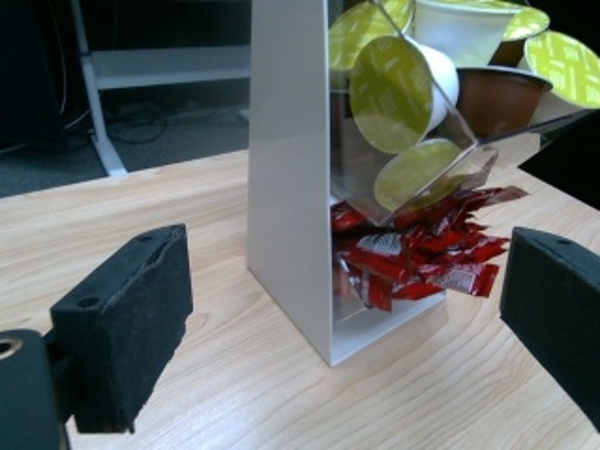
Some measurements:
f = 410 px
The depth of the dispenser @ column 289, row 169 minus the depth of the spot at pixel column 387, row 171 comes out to 6.0 cm.
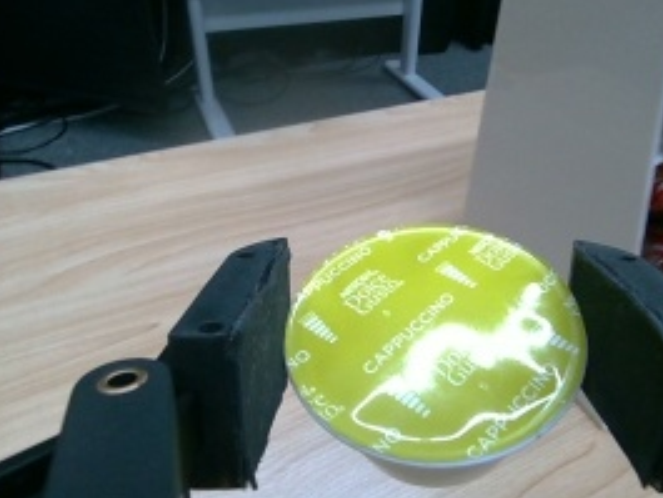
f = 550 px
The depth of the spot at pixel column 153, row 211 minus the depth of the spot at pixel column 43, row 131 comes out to -129.8 cm.
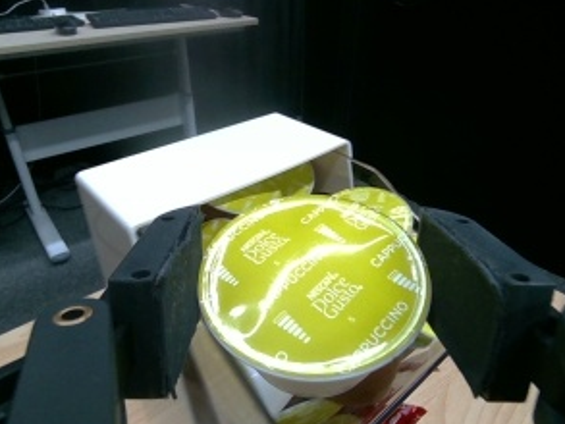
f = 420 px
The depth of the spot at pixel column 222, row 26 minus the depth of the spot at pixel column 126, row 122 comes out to -24.2 cm.
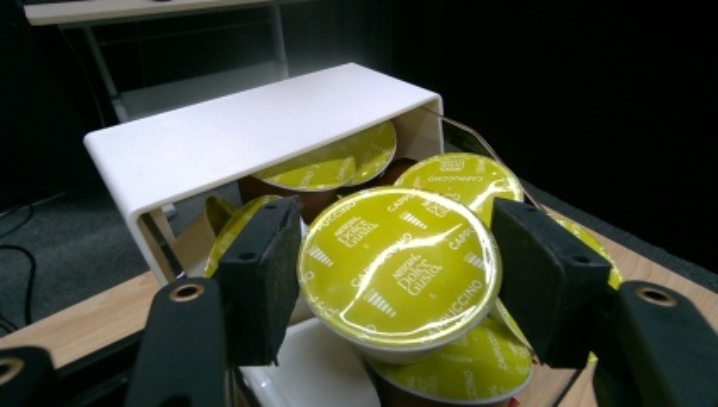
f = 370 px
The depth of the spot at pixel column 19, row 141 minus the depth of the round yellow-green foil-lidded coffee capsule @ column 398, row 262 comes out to 113.1 cm.
